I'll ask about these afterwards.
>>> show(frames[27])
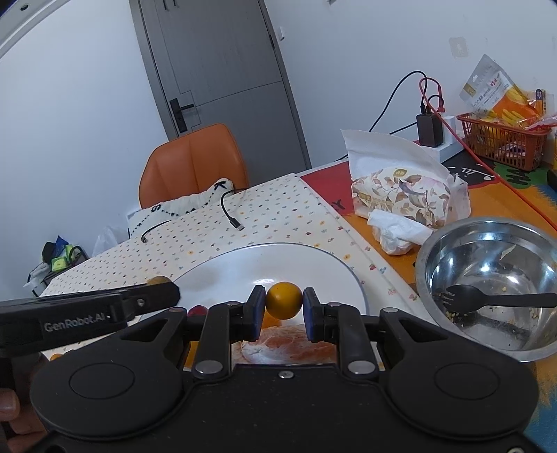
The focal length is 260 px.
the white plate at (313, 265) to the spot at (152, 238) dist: 39.6 centimeters
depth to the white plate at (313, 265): 23.5 centimeters
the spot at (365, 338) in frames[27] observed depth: 7.2 centimeters
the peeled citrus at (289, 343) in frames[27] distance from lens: 15.0 centimeters
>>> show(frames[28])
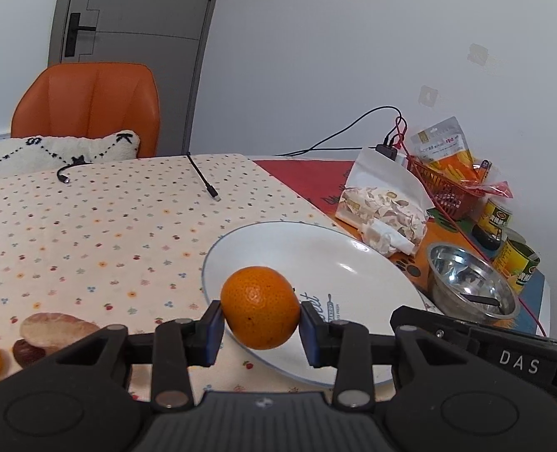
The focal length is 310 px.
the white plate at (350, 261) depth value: 33.2 centimeters
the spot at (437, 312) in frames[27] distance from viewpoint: 13.4 centimeters
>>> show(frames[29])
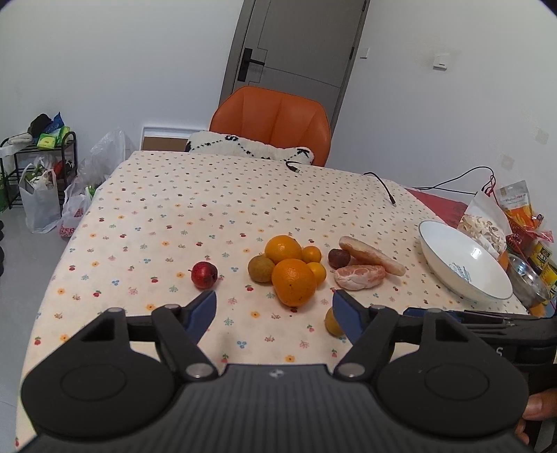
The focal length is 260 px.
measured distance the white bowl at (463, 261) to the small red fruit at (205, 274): 43.5 centimeters
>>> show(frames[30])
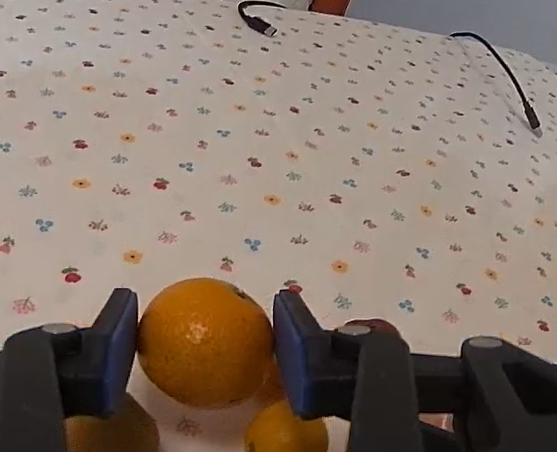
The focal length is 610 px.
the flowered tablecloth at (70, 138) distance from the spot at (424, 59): 34.6 centimeters
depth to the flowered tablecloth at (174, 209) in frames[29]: 32.0 centimeters
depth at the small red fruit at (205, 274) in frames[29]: 21.3 centimeters
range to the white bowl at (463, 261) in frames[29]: 38.1 centimeters
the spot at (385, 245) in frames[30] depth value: 28.7 centimeters
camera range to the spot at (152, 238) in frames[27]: 49.0 centimeters
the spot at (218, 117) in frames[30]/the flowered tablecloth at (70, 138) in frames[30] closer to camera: the flowered tablecloth at (70, 138) in frames[30]
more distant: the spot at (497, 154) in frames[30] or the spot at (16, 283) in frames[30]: the spot at (497, 154) in frames[30]
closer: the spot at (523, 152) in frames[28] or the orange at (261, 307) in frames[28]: the orange at (261, 307) in frames[28]
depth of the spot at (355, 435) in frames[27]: 3.6 centimeters
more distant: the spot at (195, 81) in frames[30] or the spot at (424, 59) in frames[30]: the spot at (424, 59) in frames[30]
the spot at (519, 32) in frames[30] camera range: 121.9 centimeters
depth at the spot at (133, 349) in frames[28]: 8.8 centimeters
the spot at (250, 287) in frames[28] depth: 13.3 centimeters
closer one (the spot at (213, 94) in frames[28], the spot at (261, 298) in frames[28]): the spot at (261, 298) in frames[28]
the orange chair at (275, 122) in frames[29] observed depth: 99.0 centimeters
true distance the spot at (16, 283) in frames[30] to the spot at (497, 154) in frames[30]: 32.6 centimeters
